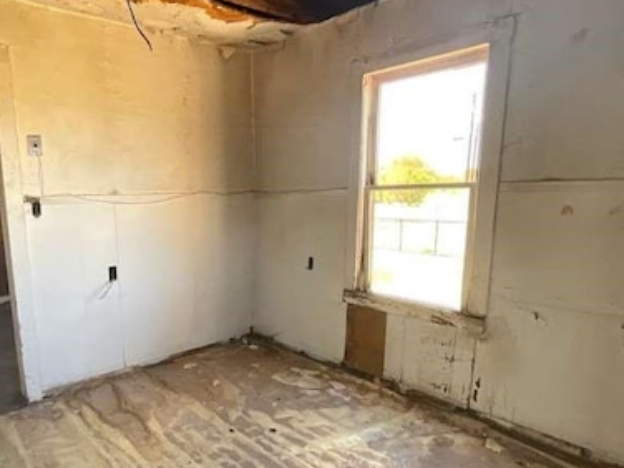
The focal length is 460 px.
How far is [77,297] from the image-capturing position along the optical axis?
288 cm

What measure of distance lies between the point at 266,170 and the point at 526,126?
6.50 feet

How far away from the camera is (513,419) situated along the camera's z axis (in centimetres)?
265

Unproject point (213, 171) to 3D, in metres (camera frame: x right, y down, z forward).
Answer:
(-0.83, -0.50, 3.72)

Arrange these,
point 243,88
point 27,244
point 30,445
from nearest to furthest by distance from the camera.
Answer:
point 30,445 < point 27,244 < point 243,88

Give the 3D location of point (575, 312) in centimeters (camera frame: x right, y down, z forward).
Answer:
(123, 40, 245)

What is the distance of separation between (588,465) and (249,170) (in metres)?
2.97

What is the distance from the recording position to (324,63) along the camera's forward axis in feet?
11.2

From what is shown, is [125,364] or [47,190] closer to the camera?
[47,190]

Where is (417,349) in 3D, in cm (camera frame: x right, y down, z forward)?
(63, 74, 302)

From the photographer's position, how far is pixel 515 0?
8.45 ft

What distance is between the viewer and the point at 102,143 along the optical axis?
9.78 feet

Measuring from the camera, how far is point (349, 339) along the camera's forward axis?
3369mm

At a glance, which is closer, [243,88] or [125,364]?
[125,364]

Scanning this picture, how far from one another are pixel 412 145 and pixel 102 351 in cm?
251

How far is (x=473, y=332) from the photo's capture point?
2.76 meters

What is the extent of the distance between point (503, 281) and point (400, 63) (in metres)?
1.42

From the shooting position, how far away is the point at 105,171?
3.01 meters

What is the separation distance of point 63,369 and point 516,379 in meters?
2.76

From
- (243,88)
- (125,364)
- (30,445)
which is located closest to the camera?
(30,445)

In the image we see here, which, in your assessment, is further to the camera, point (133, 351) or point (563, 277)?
point (133, 351)

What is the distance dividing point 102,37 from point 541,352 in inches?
127

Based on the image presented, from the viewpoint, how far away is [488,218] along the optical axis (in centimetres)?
269
